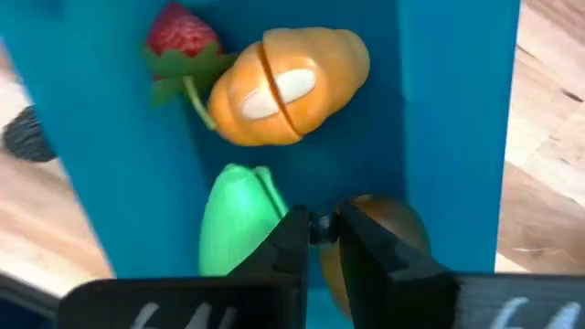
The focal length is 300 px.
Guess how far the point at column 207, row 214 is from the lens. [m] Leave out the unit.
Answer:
0.129
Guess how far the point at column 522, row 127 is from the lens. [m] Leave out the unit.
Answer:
0.140
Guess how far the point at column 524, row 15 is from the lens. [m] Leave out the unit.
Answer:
0.123
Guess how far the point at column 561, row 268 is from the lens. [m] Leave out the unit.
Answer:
0.168
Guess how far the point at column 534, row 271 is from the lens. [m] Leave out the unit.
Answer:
0.170
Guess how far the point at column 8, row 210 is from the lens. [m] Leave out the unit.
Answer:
0.177
